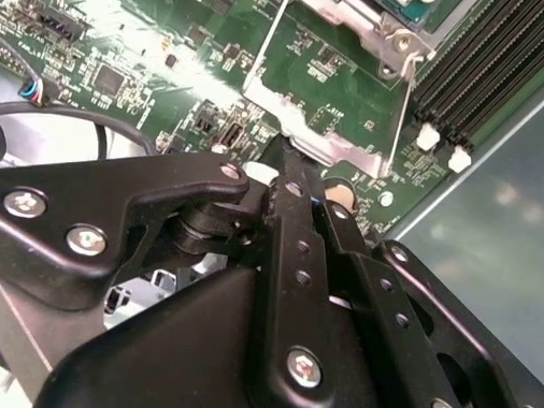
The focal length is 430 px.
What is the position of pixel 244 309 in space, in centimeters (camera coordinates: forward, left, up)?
(7.7, 0.5, -1.9)

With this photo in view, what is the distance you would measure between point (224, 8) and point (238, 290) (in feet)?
0.38

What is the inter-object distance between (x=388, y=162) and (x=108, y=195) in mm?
158

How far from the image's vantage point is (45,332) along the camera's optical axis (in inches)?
2.47

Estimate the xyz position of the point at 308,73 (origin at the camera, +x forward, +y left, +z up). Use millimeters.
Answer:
(186, -16, 58)

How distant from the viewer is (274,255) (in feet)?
0.28

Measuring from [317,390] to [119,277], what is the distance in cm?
5.0

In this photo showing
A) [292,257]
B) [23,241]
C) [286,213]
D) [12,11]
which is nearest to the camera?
[23,241]

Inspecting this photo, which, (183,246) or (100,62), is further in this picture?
(100,62)

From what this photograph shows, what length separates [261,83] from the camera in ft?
0.62

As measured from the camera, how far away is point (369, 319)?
0.283 feet

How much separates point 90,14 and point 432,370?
176 millimetres

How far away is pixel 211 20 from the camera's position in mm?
173

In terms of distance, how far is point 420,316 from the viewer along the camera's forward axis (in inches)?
4.29

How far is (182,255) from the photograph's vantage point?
107 mm

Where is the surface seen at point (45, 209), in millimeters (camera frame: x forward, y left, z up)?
(70, 38, -1)

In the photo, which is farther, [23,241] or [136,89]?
[136,89]

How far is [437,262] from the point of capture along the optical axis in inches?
7.94

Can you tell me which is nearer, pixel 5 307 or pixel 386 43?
pixel 5 307

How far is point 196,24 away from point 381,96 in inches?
3.43

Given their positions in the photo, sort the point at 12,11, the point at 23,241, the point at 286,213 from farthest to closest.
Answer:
the point at 12,11
the point at 286,213
the point at 23,241

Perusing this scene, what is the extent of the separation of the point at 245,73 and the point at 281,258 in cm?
12.2

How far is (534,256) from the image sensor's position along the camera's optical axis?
161 mm
